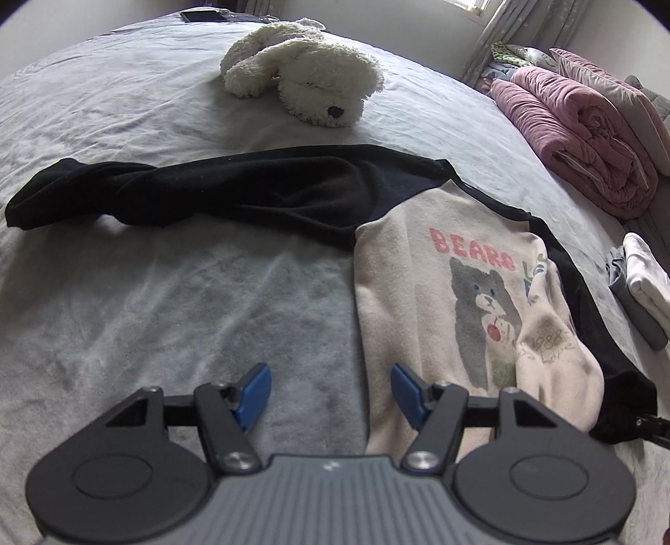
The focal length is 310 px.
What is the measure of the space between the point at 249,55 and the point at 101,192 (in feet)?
1.199

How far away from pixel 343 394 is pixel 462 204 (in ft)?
0.849

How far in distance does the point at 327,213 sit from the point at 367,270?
0.056 m

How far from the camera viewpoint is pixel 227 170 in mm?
201

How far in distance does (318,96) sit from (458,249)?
245 mm

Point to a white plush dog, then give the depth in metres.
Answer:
(305,79), 0.313 metres

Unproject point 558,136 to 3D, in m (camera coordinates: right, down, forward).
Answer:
(0.625, -0.434, 0.605)

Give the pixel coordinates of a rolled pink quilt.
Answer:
(586, 138)

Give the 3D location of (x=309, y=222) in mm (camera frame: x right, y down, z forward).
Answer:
(-15, -51, 219)

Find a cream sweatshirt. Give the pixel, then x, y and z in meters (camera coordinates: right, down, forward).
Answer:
(422, 294), at (0.069, -0.001, 0.227)

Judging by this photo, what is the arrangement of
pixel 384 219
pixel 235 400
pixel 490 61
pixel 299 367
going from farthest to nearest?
pixel 490 61, pixel 384 219, pixel 299 367, pixel 235 400

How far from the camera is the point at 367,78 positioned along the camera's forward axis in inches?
12.43

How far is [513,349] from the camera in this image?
224mm

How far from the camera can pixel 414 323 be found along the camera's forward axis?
0.671ft

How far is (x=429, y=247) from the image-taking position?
0.262 metres

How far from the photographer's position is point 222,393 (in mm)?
96

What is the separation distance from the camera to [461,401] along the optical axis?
0.086 m

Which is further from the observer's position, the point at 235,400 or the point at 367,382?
the point at 367,382

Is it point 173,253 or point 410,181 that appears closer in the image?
point 173,253

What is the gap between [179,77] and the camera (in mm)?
355
